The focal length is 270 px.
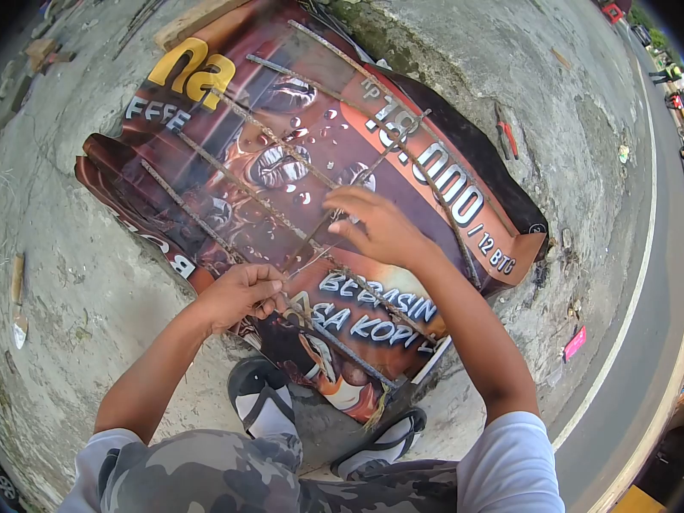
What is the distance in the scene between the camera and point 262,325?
1.588 ft

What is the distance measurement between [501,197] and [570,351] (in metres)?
0.711

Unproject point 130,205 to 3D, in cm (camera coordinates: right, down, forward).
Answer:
(-46.0, -12.2, 43.3)

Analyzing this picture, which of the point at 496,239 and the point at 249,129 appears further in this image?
the point at 496,239

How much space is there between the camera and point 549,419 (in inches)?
26.95

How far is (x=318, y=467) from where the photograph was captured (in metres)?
0.487

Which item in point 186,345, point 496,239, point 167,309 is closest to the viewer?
point 186,345

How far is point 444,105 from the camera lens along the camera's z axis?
49.2 centimetres

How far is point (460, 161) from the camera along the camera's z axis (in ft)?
1.903

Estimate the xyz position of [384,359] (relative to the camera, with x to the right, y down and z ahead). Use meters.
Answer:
(0.101, 0.240, 0.577)

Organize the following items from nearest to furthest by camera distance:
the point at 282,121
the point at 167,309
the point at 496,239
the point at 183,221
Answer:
the point at 167,309
the point at 183,221
the point at 282,121
the point at 496,239

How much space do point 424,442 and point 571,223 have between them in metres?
0.790

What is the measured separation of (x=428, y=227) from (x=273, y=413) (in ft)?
1.712

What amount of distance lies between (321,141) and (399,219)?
31.8 cm

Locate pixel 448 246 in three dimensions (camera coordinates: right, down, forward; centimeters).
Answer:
(25.8, -2.7, 60.4)

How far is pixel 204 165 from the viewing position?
0.500m

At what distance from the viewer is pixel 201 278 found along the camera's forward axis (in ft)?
1.267

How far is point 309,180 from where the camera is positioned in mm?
565

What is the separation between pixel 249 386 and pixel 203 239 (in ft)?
0.995

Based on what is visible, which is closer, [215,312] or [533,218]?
[215,312]

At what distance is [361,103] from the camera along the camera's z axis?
53.6cm

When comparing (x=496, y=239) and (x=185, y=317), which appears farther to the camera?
(x=496, y=239)

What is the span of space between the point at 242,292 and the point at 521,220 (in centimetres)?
66.5
